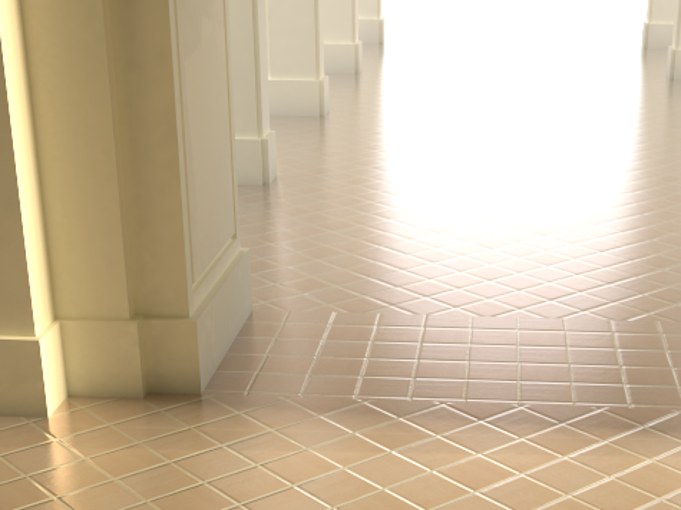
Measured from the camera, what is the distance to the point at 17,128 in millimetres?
6361

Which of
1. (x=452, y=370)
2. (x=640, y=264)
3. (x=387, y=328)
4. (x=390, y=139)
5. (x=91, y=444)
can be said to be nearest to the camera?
(x=91, y=444)

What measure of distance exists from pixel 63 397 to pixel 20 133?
1.43 metres

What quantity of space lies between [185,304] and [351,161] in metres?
6.37

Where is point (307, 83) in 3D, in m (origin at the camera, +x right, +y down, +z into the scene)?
(-0.38, -2.03, 15.56)

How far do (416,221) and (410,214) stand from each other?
0.25 m

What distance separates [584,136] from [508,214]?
3832 millimetres

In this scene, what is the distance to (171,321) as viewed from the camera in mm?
6826

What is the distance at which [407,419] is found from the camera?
6.54m

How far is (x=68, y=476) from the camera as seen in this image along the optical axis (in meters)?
5.93

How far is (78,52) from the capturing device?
6.45 meters

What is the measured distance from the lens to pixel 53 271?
22.2 ft

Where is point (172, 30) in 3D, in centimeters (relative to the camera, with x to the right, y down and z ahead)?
(-82, -110, 650)

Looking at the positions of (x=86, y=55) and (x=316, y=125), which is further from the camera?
(x=316, y=125)

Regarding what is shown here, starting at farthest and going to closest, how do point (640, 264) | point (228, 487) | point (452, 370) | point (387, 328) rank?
point (640, 264) > point (387, 328) > point (452, 370) > point (228, 487)

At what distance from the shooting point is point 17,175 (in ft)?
20.8

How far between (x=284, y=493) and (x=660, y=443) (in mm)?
1931

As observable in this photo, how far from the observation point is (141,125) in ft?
21.7

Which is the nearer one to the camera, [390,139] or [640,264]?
[640,264]

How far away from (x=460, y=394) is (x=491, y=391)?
175mm

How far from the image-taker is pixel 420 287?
8799 mm

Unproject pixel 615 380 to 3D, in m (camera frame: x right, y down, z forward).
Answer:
(1.56, 0.71, 7.03)

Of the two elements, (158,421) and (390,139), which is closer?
(158,421)
